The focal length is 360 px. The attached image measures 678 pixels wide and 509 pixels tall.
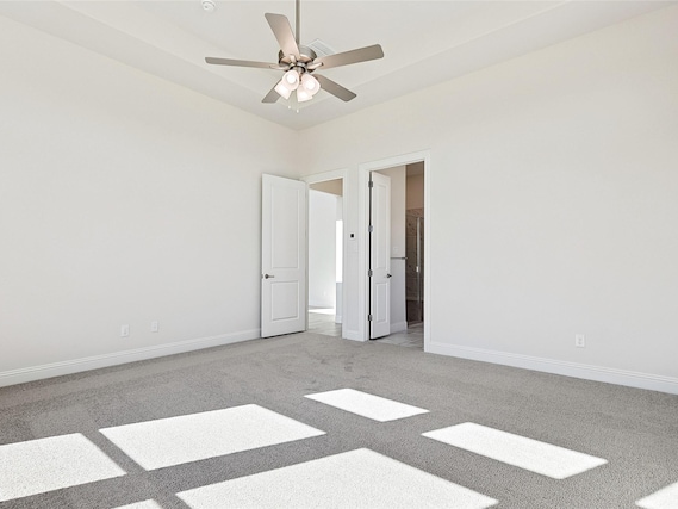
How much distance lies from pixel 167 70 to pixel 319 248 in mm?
6250

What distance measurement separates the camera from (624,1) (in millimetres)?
2984

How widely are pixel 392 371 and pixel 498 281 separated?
149cm

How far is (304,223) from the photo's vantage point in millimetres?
5824

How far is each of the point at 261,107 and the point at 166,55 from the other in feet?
4.75

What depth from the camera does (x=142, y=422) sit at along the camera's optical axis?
2.41 meters

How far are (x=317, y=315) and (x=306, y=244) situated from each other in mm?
2448

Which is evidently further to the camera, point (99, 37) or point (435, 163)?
point (435, 163)

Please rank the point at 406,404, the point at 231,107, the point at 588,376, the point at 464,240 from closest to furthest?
the point at 406,404
the point at 588,376
the point at 464,240
the point at 231,107

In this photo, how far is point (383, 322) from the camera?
5.40 m

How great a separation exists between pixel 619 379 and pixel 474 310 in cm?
136

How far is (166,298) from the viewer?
4245 millimetres

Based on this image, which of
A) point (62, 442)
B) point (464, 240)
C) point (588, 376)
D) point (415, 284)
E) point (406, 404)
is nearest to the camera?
point (62, 442)

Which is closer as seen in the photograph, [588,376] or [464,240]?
[588,376]

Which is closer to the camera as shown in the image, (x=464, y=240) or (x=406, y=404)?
(x=406, y=404)

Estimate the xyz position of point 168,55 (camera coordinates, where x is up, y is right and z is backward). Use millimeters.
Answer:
(2032, -1740, -3706)

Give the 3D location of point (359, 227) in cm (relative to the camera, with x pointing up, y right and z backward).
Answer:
(39, 29, -518)

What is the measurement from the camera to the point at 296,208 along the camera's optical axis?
18.6 feet

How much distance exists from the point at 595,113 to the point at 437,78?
65.0 inches

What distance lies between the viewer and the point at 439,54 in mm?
3715

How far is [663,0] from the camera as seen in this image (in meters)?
2.97

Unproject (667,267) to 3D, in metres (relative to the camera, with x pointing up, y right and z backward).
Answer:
(-0.11, 2.72, -3.03)

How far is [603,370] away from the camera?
3.29 m
